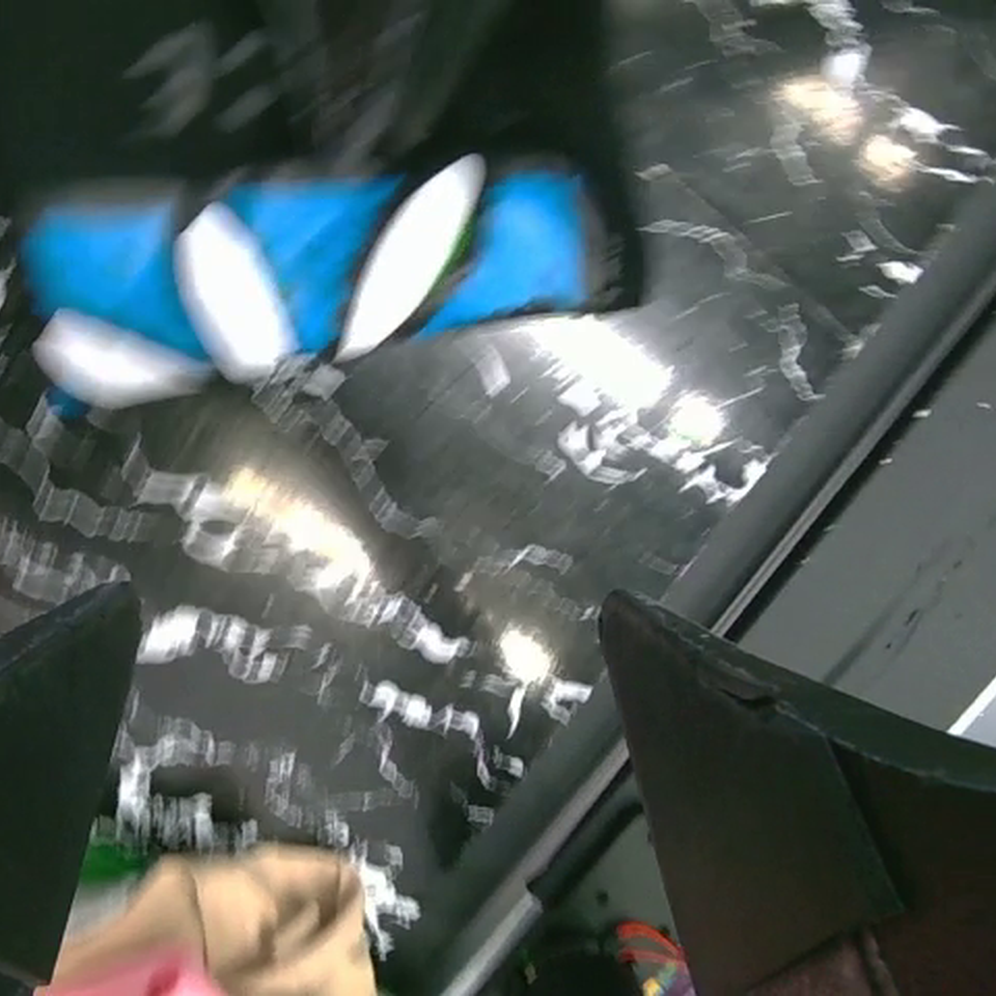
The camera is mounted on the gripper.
Operator: If the photo were rotated 360 degrees, which side would the black tee @ 316,270 end up on, right or left?
Robot: Left
Operator: Which vertical line of a 3x3 composition grid lies closer to the tan tee @ 233,914: right or left?
Robot: Left
Operator: During a right-to-left gripper sweep in the camera's view, is the tan tee @ 233,914 reached after or before the gripper's present spot?
Robot: After
Operator: If objects in the photo were listed from top to bottom, which of the black tee @ 316,270 or the tan tee @ 233,914 would come later?
Robot: The tan tee
